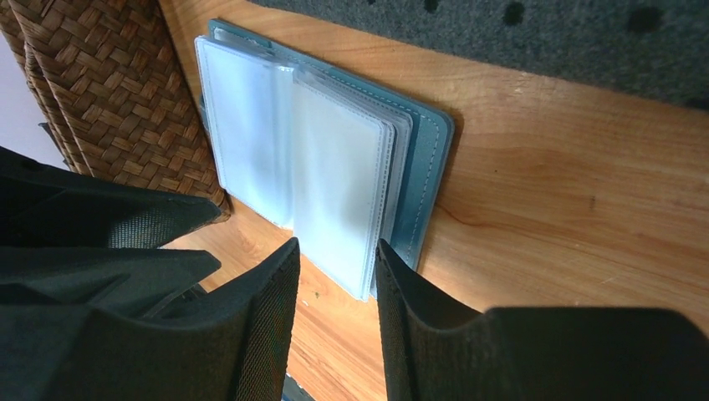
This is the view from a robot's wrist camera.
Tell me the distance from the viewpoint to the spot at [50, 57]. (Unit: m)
The depth of the spot at [50, 57] is 0.21 metres.
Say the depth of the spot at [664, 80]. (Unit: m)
Along the camera's viewing axis, the spot at [664, 80] is 0.06 metres out.
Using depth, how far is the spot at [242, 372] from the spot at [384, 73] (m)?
A straight line from the spot at [242, 372] to the spot at [384, 73] would be 0.10 metres long.
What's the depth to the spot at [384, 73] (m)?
In camera coordinates, the spot at [384, 73] has a depth of 0.13 metres.
